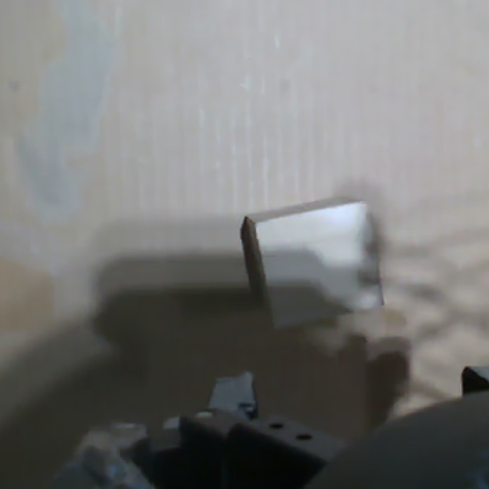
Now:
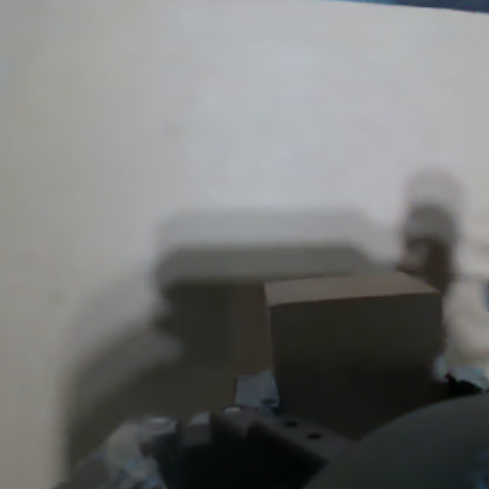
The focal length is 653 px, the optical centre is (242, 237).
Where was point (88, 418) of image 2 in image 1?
[224, 356]
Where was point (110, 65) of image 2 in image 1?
[214, 28]
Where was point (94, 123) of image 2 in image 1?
[205, 84]
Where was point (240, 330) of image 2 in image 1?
hidden
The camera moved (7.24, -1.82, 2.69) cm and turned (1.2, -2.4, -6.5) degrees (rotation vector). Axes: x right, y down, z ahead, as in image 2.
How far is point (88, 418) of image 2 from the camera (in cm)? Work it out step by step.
In image 1: (224, 356)
Lens distortion: small
Without the rotation = (224, 356) rotated by (-1.2, 2.4, 6.5) degrees = (237, 369)
Shift in x = 237 - 88 = 149 px
Pixels from centre = 237 - 242 = -5 px
Depth = (focal length * move right - pixels from centre * move ahead) / shift = (653 * 7.24 - (-5) * 2.69) / 149 = (4727.72 - (-13.45)) / 149 = 4741.17 / 149 = 31.8 cm
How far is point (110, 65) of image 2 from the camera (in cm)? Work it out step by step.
In image 1: (214, 28)
Lens distortion: small
Without the rotation = (214, 28) rotated by (-1.2, 2.4, 6.5) degrees = (264, 43)
Shift in x = 264 - 110 = 154 px
Pixels from centre = 264 - 242 = 22 px
Depth = (focal length * move right - pixels from centre * move ahead) / shift = (653 * 7.24 - 22 * 2.69) / 154 = (4727.72 - 59.18) / 154 = 4668.54 / 154 = 30.3 cm
